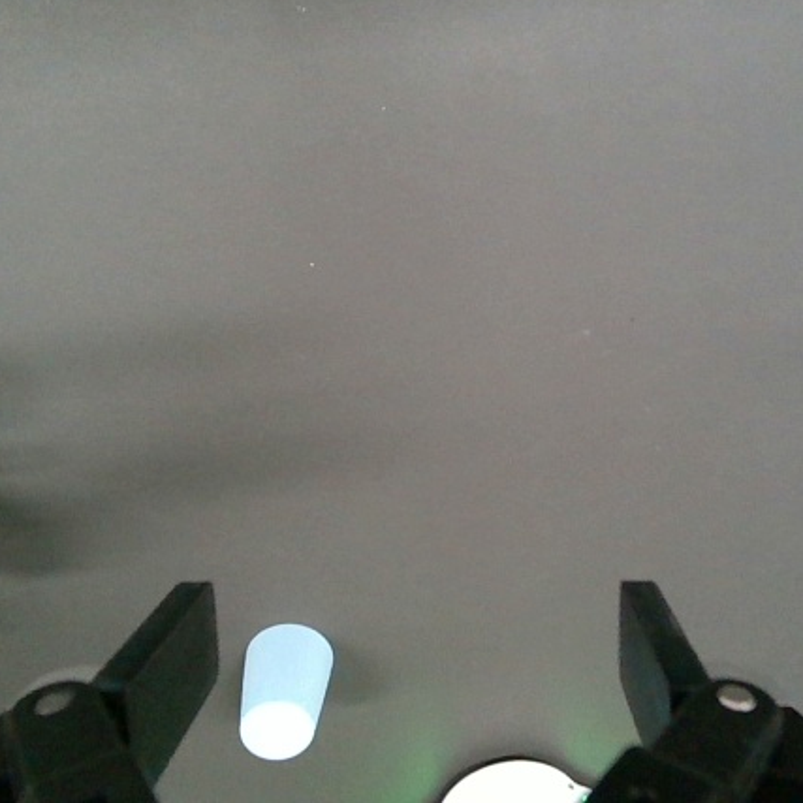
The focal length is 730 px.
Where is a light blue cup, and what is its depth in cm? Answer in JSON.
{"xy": [288, 657], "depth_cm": 60.5}
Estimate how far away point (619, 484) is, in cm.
61.8
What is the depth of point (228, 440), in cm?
57.1
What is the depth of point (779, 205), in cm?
55.4
